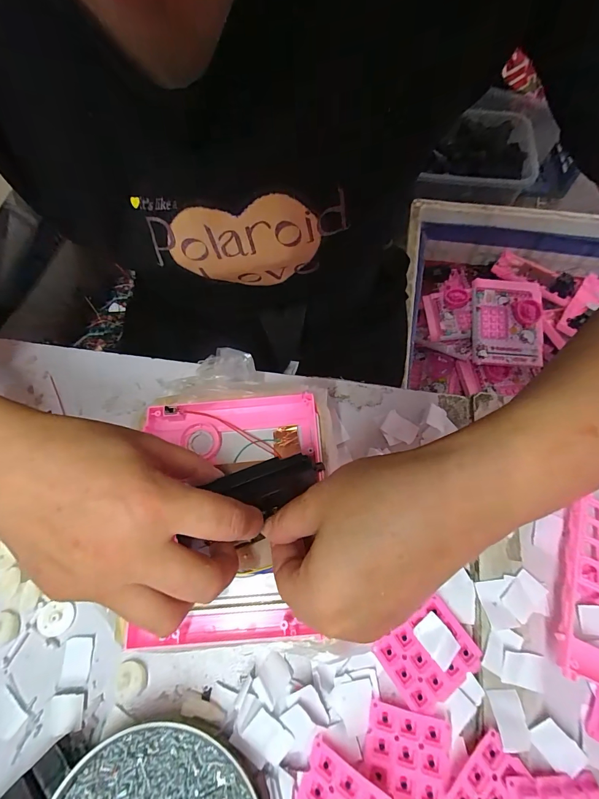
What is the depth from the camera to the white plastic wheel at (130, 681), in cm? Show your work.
Edges: (131, 658), (131, 700)
True size parallel to the image plane ≈ 2.9 cm
Apparent size = 700 - 658 = 42 px
Focal length ≈ 350 px
Depth = focal length * true size / apparent size = 350 * 2.9 / 42 = 24.2 cm
